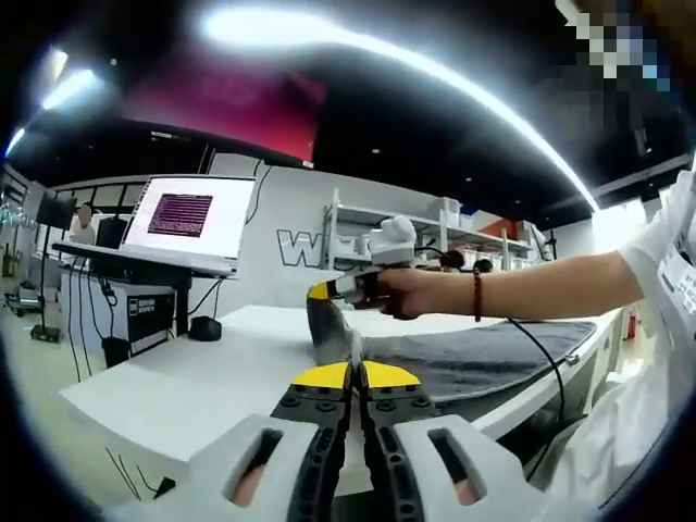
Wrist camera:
<question>In this picture, how far from the camera is the open laptop seen at (185,223)? Roughly is fine.</question>
<answer>The camera is 43 cm from the open laptop seen at (185,223).</answer>
<question>In this picture, how far from the camera is the white table seen at (218,381)? Roughly is fine.</question>
<answer>The camera is 17 cm from the white table seen at (218,381).</answer>
<question>In this picture, how far from the camera is the dark grey towel seen at (479,357)? Roughly is fine.</question>
<answer>The camera is 28 cm from the dark grey towel seen at (479,357).</answer>
